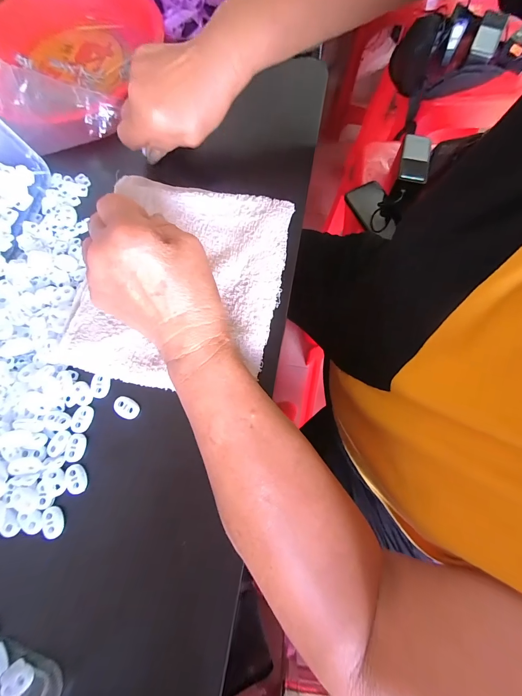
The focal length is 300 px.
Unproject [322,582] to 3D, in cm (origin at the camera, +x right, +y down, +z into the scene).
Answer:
(3.7, 14.0, 18.1)

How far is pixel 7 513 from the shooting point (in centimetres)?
24.1

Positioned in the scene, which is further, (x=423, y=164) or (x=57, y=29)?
(x=423, y=164)

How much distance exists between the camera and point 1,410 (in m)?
0.257

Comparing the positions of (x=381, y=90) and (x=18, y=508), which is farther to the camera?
(x=381, y=90)

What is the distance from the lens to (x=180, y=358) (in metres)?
0.206

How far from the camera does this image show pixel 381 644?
169 millimetres

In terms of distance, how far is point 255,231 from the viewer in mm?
276

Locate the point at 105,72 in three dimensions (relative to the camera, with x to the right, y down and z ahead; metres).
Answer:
(-0.188, -0.333, 0.367)

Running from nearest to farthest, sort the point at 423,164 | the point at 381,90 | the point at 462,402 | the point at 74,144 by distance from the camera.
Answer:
the point at 462,402 → the point at 74,144 → the point at 423,164 → the point at 381,90

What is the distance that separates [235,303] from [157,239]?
97 millimetres

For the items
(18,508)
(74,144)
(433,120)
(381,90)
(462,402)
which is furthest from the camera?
(381,90)

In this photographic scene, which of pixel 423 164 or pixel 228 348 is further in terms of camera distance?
pixel 423 164

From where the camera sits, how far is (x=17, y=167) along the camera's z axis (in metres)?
0.313

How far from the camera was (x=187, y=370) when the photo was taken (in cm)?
20.4

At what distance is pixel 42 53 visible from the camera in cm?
38.0

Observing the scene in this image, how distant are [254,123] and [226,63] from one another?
134 millimetres

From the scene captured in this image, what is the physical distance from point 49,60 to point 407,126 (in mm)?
745

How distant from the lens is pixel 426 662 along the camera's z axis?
0.159 m

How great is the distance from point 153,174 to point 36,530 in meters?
0.355

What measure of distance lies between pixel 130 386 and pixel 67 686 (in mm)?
224

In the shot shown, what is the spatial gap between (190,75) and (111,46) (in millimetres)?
229

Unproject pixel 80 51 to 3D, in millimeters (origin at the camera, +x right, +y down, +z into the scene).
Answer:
(-223, -366, 375)
